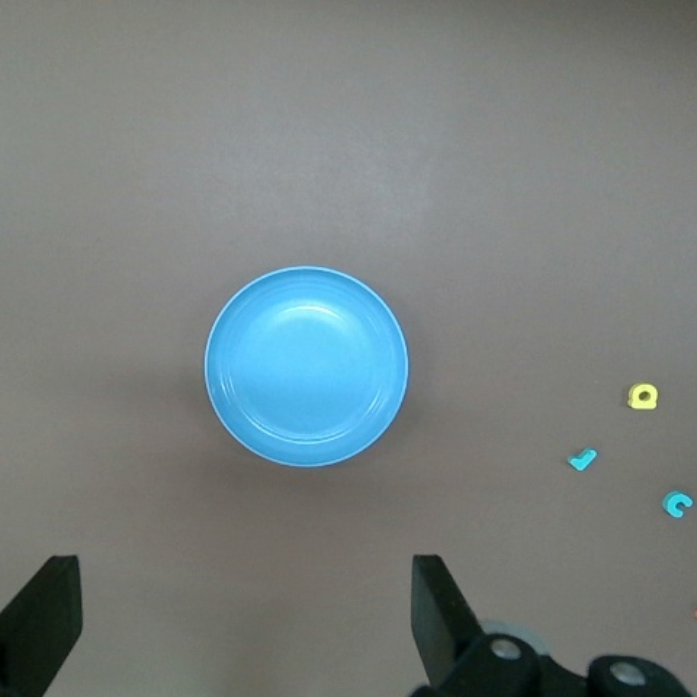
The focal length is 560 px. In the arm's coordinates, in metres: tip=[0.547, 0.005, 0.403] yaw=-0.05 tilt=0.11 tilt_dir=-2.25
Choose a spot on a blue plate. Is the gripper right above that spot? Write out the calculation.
Blue plate: pixel (305, 356)
Where the gripper would land: (298, 346)
Offset right in the picture ≈ 0.007 m
Offset up in the picture ≈ -0.011 m
Picture right, in the arm's axes = (cos(yaw), sin(yaw)) = (cos(-0.05), sin(-0.05)) = (0.999, -0.050)
Picture up, in the arm's axes = (-sin(yaw), cos(yaw)) = (0.050, 0.999)
Move = offset right · picture right + offset up · picture up = 0.007 · (0.999, -0.050) + (-0.011) · (0.050, 0.999) = (0.006, -0.011) m
New position = tip + move = (0.547, 0.005) + (0.006, -0.011) = (0.553, -0.006) m
Distance to move = √(0.006² + (-0.011)²) = 0.013 m
Lined up (within 0.02 m)? 0.013 < 0.02, so yes
